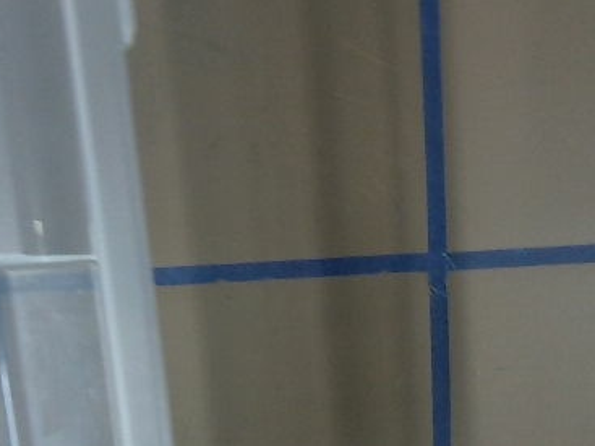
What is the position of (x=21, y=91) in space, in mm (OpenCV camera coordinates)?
(-138, -66, 381)

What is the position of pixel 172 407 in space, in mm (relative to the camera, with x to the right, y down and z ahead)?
(-67, 100, 402)

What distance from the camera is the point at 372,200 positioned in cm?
39.6

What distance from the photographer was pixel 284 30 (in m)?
0.385

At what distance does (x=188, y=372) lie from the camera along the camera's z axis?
40.1 cm

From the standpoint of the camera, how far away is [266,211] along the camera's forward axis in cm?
39.4

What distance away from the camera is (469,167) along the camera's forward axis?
39.6 centimetres

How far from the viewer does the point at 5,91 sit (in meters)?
0.380

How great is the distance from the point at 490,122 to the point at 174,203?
0.554 feet

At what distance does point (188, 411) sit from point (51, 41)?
0.204m

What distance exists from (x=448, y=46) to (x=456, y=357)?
164mm

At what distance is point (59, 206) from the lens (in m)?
0.388

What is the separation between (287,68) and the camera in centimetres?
38.7

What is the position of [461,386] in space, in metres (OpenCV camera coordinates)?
(0.089, 0.089, 0.408)

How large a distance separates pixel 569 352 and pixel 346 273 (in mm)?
130

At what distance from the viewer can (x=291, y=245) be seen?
0.396m

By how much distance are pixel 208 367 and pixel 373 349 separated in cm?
8.9

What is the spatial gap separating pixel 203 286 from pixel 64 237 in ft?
0.250
